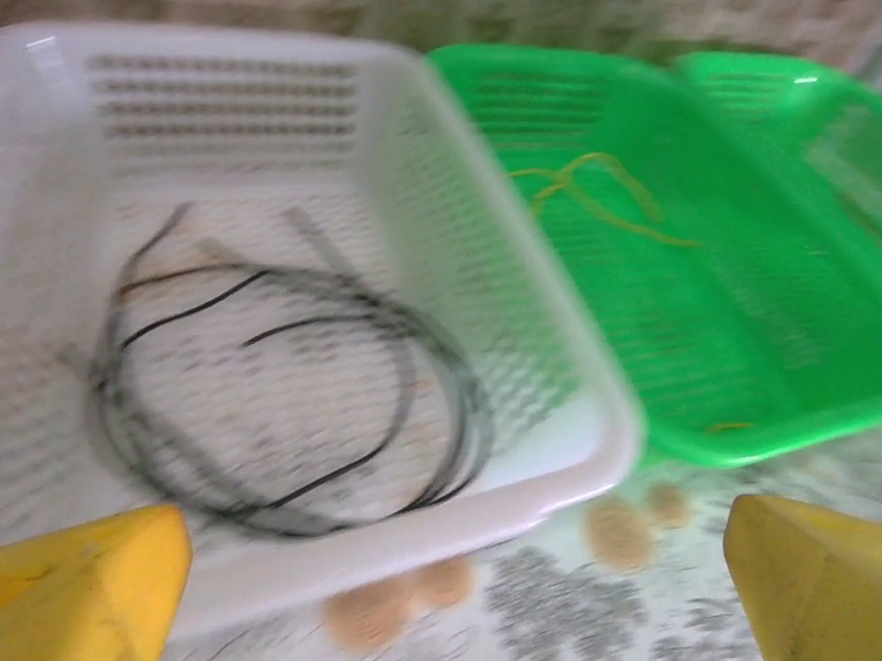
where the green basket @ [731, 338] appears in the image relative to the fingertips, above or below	above
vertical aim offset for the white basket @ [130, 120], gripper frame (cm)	up 4.4
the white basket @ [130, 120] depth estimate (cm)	35.4
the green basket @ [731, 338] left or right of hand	right
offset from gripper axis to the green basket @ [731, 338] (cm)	right 22.3, down 11.8
